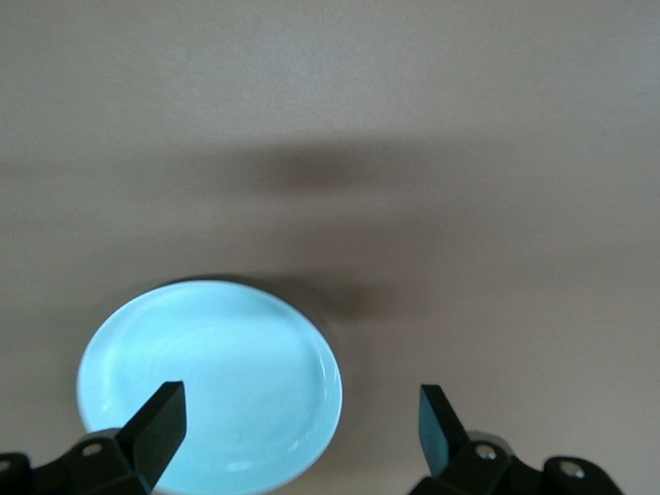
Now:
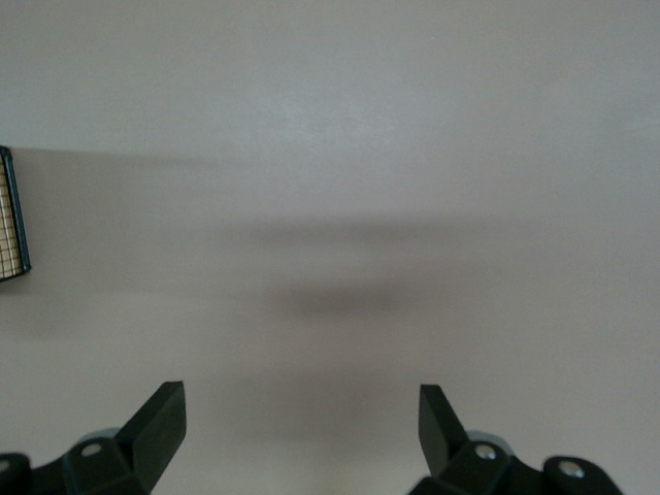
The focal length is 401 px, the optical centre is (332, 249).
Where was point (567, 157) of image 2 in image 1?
out of view
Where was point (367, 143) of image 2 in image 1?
[324, 123]
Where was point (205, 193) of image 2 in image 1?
[27, 229]
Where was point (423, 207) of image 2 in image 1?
[429, 234]
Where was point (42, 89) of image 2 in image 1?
out of view
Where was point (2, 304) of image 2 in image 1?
out of view
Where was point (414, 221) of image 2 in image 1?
[413, 257]
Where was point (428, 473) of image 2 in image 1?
on the gripper
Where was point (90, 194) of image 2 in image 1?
out of view
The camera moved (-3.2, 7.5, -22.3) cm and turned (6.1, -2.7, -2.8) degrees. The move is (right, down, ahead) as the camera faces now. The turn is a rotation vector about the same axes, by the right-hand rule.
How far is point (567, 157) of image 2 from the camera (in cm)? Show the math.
In image 1: out of view, so can't triangulate
Depth ≈ 49.0 cm
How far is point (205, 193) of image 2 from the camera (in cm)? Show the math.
In image 1: (27, 229)
Lens distortion: small
With the camera's turn undone = (27, 229) rotated by (-6.1, 2.7, 2.8) degrees = (57, 258)
Shift in x = 57 − 205 = -148 px
Pixels from centre = 57 − 332 = -275 px
Depth = (focal length × move right − pixels from centre × move ahead) ÷ shift = (401 × (-3.2) − (-275) × (-22.3)) ÷ (-148) = (-1283.2 − 6132.5) ÷ (-148) = -7415.7 ÷ (-148) = 50.1 cm
